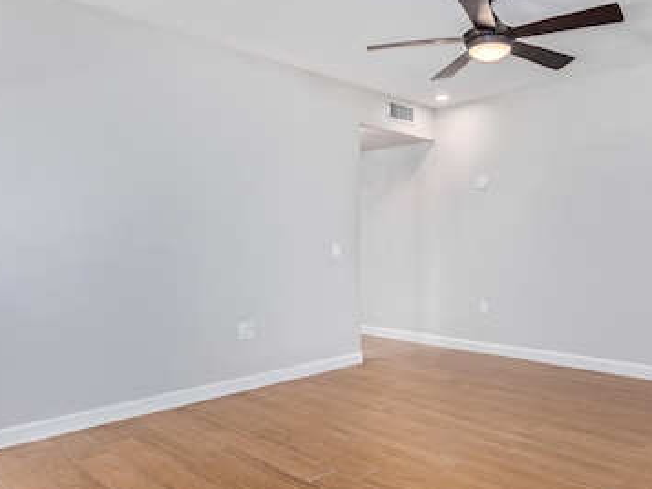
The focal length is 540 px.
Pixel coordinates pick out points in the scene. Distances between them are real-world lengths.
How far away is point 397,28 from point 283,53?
0.96 metres

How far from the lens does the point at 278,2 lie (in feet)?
10.3

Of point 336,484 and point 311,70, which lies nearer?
point 336,484

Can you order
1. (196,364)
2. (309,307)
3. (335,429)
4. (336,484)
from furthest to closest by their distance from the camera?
(309,307) → (196,364) → (335,429) → (336,484)

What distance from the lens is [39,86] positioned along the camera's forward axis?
313 cm

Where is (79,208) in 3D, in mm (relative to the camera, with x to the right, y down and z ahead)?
(-1398, -209, 3258)

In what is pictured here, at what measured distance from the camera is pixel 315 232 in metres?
4.45

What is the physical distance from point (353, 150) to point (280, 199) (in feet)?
2.90

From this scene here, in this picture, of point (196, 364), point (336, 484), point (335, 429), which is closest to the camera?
point (336, 484)

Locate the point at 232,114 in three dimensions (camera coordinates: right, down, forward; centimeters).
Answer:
(-65, -94, 393)

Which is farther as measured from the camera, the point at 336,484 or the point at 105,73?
the point at 105,73

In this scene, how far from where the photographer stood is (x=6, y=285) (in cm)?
303

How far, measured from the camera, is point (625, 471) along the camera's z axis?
2.42 m

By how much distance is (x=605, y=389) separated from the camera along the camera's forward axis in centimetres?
378

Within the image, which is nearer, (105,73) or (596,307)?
(105,73)

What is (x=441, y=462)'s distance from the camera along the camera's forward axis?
2.60 meters

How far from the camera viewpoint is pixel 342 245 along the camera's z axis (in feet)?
15.2

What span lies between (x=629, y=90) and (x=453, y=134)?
1.71 metres

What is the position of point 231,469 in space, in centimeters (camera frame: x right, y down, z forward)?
(-43, 107, 263)

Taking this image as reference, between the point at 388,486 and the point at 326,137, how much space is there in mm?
2899

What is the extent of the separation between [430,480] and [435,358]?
2566 mm

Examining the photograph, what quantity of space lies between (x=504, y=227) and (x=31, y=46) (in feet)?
12.7

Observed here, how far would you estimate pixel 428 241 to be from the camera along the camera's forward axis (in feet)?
18.4
